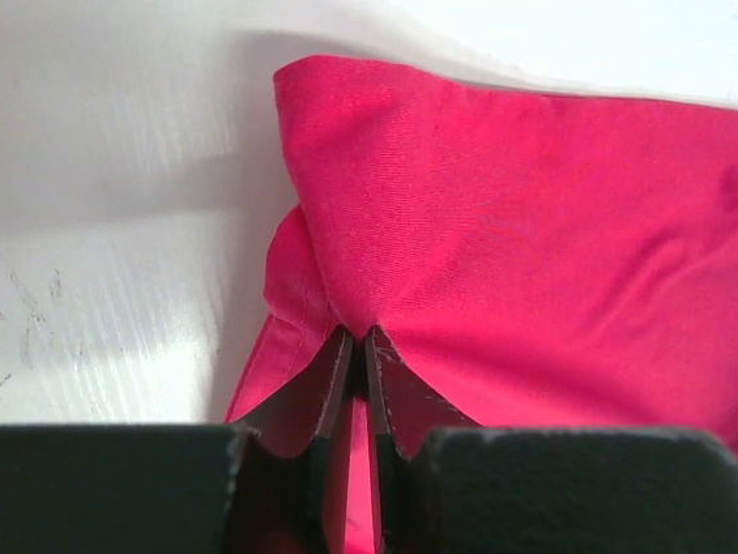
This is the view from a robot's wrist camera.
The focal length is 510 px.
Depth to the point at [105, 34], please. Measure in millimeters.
Approx. 154 millimeters.
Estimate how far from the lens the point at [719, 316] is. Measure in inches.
Approx. 11.2 inches.
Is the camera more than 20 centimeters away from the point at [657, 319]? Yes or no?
Yes.
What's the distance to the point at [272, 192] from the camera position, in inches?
Approx. 7.4 inches.
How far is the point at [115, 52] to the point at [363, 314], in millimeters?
Approx. 113 millimeters.
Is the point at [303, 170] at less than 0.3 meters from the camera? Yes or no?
Yes.
